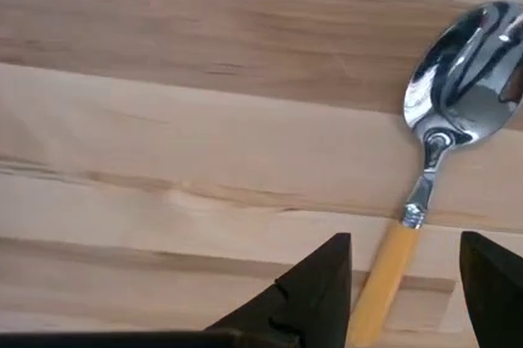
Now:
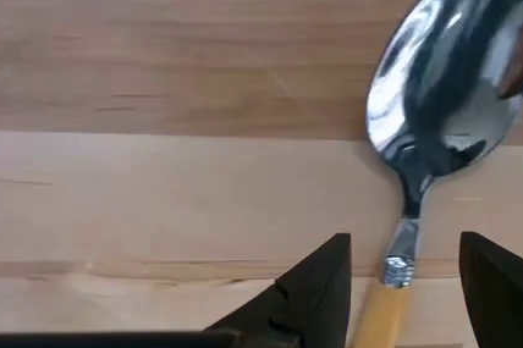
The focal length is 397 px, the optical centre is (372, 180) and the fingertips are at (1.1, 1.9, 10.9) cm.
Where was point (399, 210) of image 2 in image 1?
[419, 170]
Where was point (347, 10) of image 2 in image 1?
[400, 17]
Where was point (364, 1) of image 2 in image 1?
[415, 12]
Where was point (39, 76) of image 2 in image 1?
[169, 45]
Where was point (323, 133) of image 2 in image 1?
[370, 106]
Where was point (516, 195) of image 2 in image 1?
[510, 168]
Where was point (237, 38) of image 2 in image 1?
[315, 30]
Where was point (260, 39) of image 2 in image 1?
[332, 33]
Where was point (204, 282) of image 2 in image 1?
[266, 208]
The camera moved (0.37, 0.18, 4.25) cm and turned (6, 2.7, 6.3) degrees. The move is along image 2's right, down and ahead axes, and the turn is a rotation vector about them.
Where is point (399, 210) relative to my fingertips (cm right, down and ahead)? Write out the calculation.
Same point in image 1: (419, 170)
Lens distortion: small
With the camera's turn undone = (419, 170) rotated by (-6, -2.7, -6.3) degrees = (401, 207)
Disparity in y = 207 − 210 = -3 px, too small to triangulate
Estimated depth ≈ 13.8 cm
Right of the camera = (x − centre x) × depth ÷ focal length = (399 − 372) × 13.8 ÷ 397 = 0.9 cm
Down from the camera = (y − centre y) × depth ÷ focal length = (210 − 180) × 13.8 ÷ 397 = 1.0 cm
From the fingertips = (right, down, depth) − fingertips = (0.9, 1.0, 13.8) − (1.1, 1.9, 10.9) = (-0.2, -0.9, 2.9) cm
Would closing now pinch that exact spot? no
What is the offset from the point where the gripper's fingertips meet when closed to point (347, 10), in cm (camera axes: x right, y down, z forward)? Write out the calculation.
Same point in image 1: (400, 17)
Lens distortion: small
With the camera's turn undone = (400, 17) rotated by (-6, -2.7, -6.3) degrees = (365, 63)
Disparity in y = 63 − 10 = 53 px
Pixels from centre = 63 − 180 = -117 px
Depth = (focal length × move down − pixels from centre × move ahead) ÷ disparity = (397 × 0.18 − (-117) × 4.25) ÷ 53 = (71.46 − (-497.25)) ÷ 53 = 568.71 ÷ 53 = 10.7 cm
Right of the camera = (x − centre x) × depth ÷ focal length = (347 − 372) × 10.7 ÷ 397 = -0.7 cm
Down from the camera = (y − centre y) × depth ÷ focal length = (10 − 180) × 10.7 ÷ 397 = -4.6 cm
From the fingertips = (right, down, depth) − fingertips = (-0.7, -4.6, 10.7) − (1.1, 1.9, 10.9) = (-1.8, -6.5, -0.2) cm
Would closing now pinch that exact spot? no
